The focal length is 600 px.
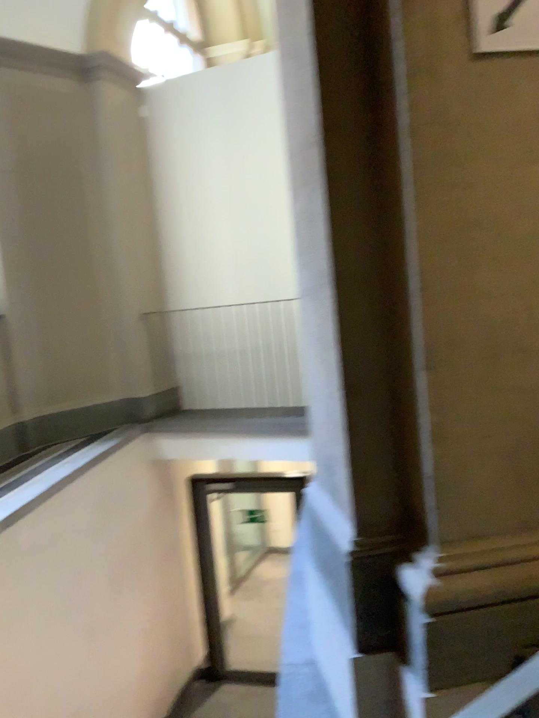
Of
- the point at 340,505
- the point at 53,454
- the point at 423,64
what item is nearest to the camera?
the point at 423,64

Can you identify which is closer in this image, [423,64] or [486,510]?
[423,64]

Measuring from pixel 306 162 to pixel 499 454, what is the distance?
1034 mm

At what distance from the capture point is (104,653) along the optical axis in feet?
14.7

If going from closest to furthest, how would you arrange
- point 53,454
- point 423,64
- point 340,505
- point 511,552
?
point 423,64 < point 511,552 < point 340,505 < point 53,454

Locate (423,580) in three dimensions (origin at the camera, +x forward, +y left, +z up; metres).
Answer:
(1.63, -0.42, -0.61)

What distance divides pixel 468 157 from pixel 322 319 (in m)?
0.62

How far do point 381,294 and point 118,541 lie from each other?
3.75 meters

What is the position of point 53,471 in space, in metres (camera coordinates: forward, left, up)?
(4.00, 1.45, -0.76)

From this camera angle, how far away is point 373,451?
1.84 m

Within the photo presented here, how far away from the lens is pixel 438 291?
163cm

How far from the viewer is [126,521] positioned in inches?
194

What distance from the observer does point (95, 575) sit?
172 inches

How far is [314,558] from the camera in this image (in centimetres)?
211

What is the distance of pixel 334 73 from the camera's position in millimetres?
1719

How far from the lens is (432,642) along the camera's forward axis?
1621 mm

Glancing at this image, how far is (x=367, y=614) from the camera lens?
1.82 meters

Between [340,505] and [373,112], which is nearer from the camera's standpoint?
[373,112]

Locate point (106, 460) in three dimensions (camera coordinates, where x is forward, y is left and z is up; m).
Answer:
(4.59, 1.25, -0.79)

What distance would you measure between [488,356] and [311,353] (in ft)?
1.97

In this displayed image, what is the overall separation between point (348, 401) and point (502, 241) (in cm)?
62

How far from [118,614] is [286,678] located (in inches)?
109

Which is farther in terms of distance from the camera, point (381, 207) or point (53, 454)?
point (53, 454)
